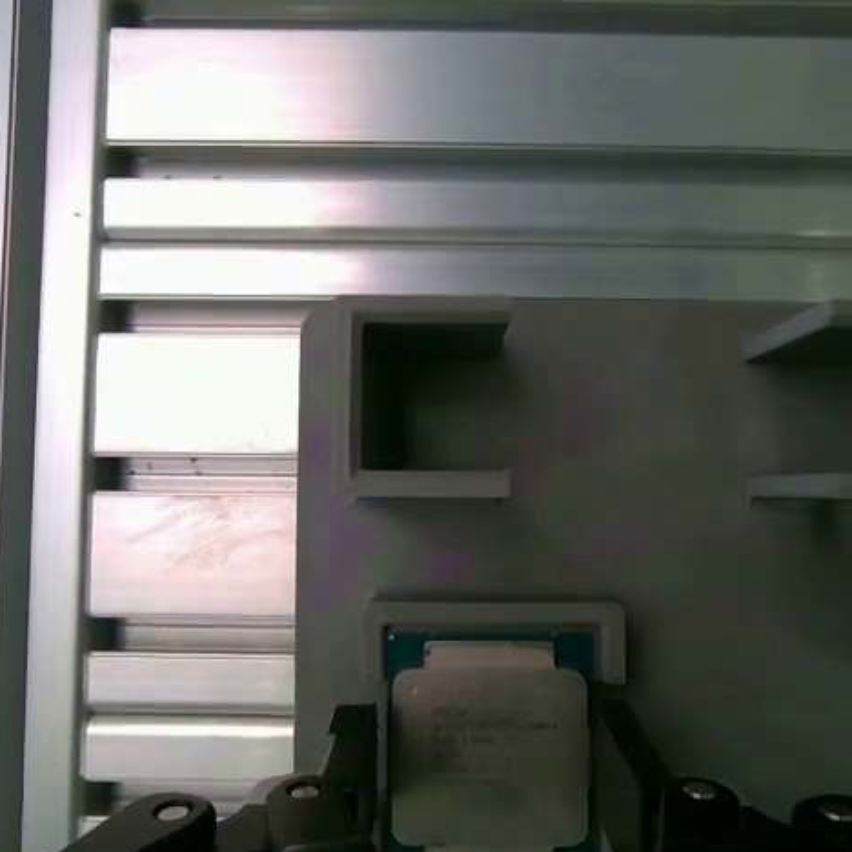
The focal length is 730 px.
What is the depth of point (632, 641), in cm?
17.1
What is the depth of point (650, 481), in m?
0.17
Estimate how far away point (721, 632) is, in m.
0.17
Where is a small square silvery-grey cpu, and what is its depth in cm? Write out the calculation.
Location: (488, 741)
Endpoints: (390, 745), (588, 750)
Apparent size = √((588 - 390)² + (750 - 745)²) = 198 px
Physical size ≈ 4.2 cm
Depth = focal length · physical size / apparent size = 730 · 4.2 / 198 = 15.5 cm
